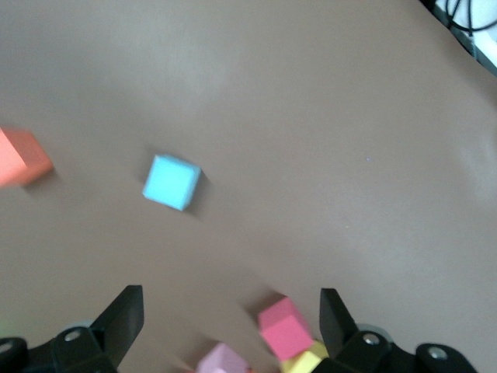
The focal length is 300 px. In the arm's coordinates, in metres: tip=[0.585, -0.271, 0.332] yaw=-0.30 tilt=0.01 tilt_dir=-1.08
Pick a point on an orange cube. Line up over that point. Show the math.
Orange cube: at (19, 155)
Spot straight below the gripper: (244, 208)
Offset right in the image ≈ -0.322 m
Offset up in the image ≈ 0.094 m
Image right, in the arm's axes = (cos(yaw), sin(yaw)) = (cos(-0.30), sin(-0.30)) = (0.955, -0.296)
Image up, in the arm's axes = (-sin(yaw), cos(yaw)) = (0.296, 0.955)
Move = offset right × image right + offset up × image up = -0.322 × (0.955, -0.296) + 0.094 × (0.296, 0.955) = (-0.280, 0.185) m
Target = tip + move = (0.585, -0.271) + (-0.280, 0.185) = (0.305, -0.086) m
Length of the move = √((-0.280)² + 0.185²) = 0.336 m
Lined up before moving (within 0.02 m)? 0.336 ≥ 0.02, so no
